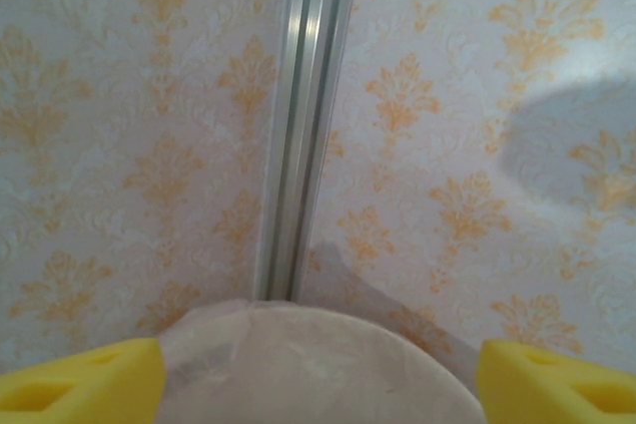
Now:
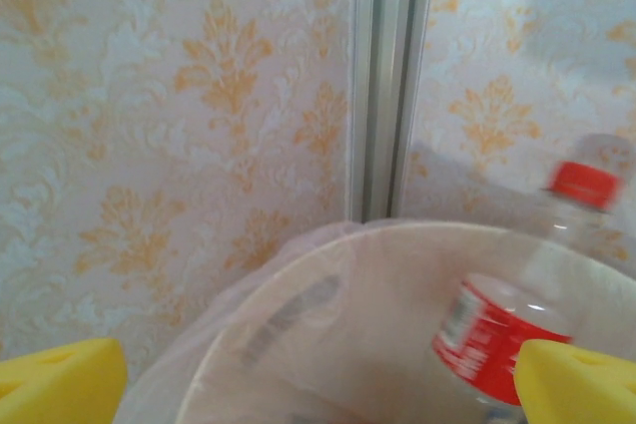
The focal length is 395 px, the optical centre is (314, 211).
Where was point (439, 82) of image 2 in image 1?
[331, 202]
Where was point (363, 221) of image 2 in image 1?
[266, 299]
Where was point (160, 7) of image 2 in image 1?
[123, 135]
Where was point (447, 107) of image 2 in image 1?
[335, 221]
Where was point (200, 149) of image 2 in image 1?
[133, 231]
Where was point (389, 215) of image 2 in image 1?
[288, 298]
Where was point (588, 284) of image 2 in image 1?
[414, 368]
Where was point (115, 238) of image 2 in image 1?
[49, 291]
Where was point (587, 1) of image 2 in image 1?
[417, 170]
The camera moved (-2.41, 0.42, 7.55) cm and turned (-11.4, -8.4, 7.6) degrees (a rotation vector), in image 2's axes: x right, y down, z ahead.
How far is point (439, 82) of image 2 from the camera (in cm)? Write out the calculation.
Match in image 1: (331, 202)
Lens distortion: small
Without the rotation = (331, 202) rotated by (11.4, 8.4, -7.6) degrees = (384, 115)
Disparity in x = 384 − 439 = -55 px
Pixels from centre = 384 − 314 = 70 px
Depth = (focal length × move right − pixels from centre × move ahead) ÷ disparity = (395 × (-2.41) − 70 × 7.55) ÷ (-55) = (-951.95 − 528.5) ÷ (-55) = -1480.45 ÷ (-55) = 26.9 cm
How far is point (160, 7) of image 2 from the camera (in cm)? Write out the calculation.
Match in image 1: (123, 135)
Lens distortion: small
Without the rotation = (123, 135) rotated by (11.4, 8.4, -7.6) degrees = (169, 79)
Disparity in y = 79 − 7 = 72 px
Pixels from centre = 79 − 211 = -132 px
Depth = (focal length × move down − pixels from centre × move ahead) ÷ disparity = (395 × 0.42 − (-132) × 7.55) ÷ 72 = (165.9 − (-996.6)) ÷ 72 = 1162.5 ÷ 72 = 16.1 cm
